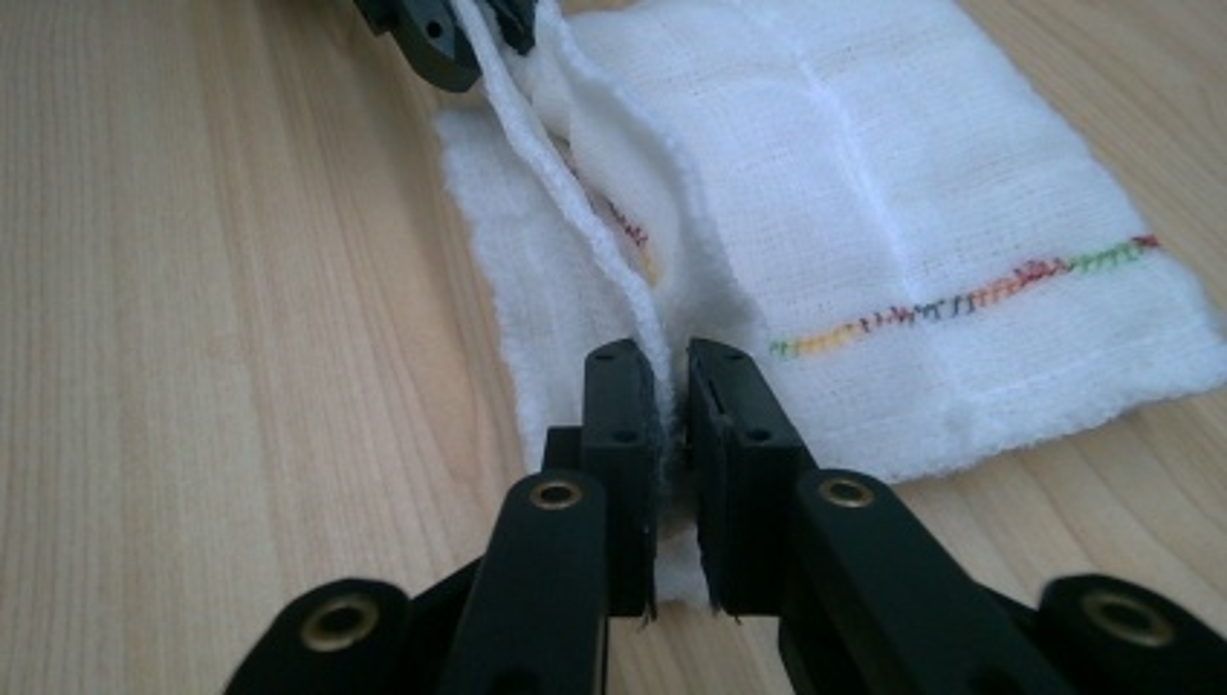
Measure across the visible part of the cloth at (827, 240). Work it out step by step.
True span ~ 14.0 cm
Opposite edges: (476, 240), (1156, 240)
Apparent span = 1156 - 476 = 680 px
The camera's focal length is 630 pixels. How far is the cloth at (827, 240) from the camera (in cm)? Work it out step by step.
Depth = focal length * true span / apparent span = 630 * 14.0 / 680 = 13.0 cm
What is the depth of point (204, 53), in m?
0.19
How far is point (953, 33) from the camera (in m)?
0.14
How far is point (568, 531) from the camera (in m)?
0.06
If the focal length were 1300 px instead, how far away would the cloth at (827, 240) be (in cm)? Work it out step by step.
Depth = focal length * true span / apparent span = 1300 * 14.0 / 680 = 26.8 cm
